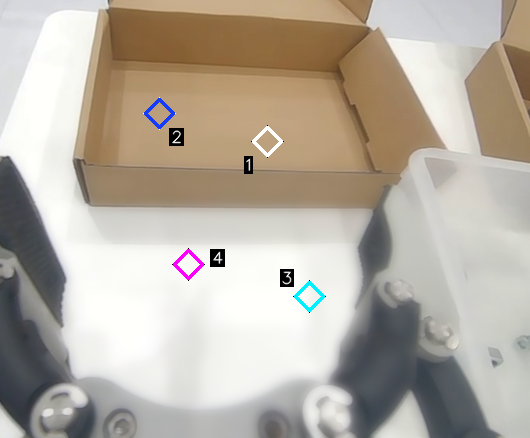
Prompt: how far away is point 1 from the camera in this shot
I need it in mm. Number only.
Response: 407

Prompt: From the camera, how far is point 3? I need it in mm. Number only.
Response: 333

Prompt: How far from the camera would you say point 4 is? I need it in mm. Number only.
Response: 315

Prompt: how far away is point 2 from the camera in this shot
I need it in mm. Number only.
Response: 387

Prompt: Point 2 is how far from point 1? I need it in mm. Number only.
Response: 123

